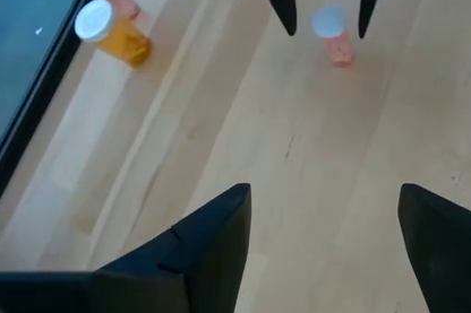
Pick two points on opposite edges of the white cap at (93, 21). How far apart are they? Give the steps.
Real span ~ 4.3 cm
Edges: (78, 34), (112, 7)
Apparent span = sqrt((112 - 78)**2 + (34 - 7)**2) = 43 px
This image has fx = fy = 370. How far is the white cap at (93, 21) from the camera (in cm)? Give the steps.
Depth = focal length * real span / apparent span = 370 * 4.3 / 43 = 37.0 cm
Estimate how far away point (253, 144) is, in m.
0.342
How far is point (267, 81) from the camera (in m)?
0.357
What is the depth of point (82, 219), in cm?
37.8
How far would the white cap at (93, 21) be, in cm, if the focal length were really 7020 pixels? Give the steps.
Depth = focal length * real span / apparent span = 7020 * 4.3 / 43 = 702.0 cm
